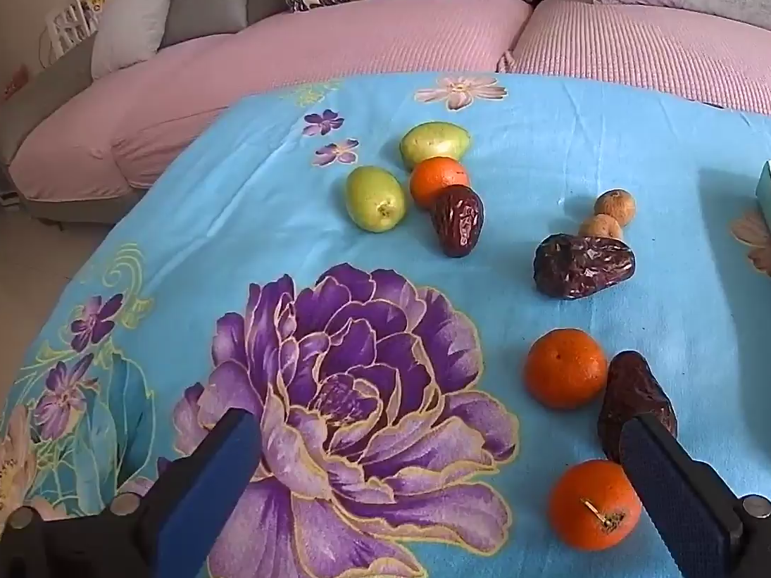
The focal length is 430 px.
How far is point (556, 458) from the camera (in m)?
0.169
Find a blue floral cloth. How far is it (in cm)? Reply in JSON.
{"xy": [388, 557], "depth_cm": 14.8}
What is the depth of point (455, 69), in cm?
49.9
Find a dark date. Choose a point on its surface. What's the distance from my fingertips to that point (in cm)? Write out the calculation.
Where the fingertips would meet: pixel (436, 398), depth ≈ 13.1 cm
Dark date: pixel (572, 264), depth ≈ 20.6 cm
Ahead = object depth − fingertip depth = 20.6 − 13.1 = 7.5 cm
Right of the fingertips ≈ 6.7 cm
Down from the fingertips ≈ -4.5 cm
Total distance = √(ahead² + right² + down²) = √(7.5² + 6.7² + (-4.5)²) = 11.0 cm
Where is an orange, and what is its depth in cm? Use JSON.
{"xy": [596, 505], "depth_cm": 13.0}
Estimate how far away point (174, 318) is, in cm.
24.1
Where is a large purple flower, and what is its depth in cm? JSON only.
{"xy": [357, 372], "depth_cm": 20.7}
